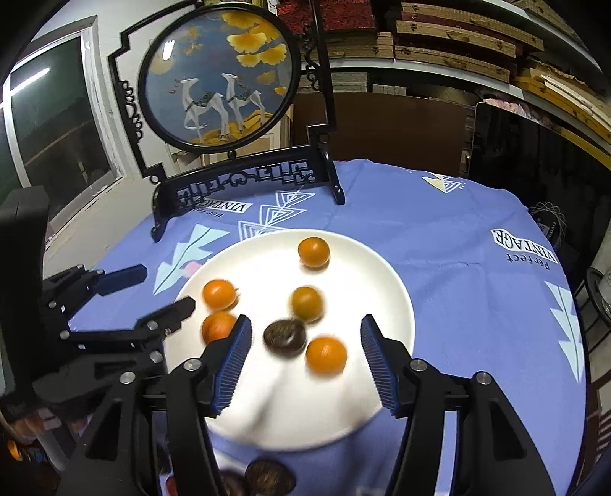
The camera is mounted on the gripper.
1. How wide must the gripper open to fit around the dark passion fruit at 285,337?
40 mm.
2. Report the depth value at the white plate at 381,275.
248 mm.
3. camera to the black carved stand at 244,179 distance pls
438 mm.
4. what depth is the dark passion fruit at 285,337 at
205 mm.
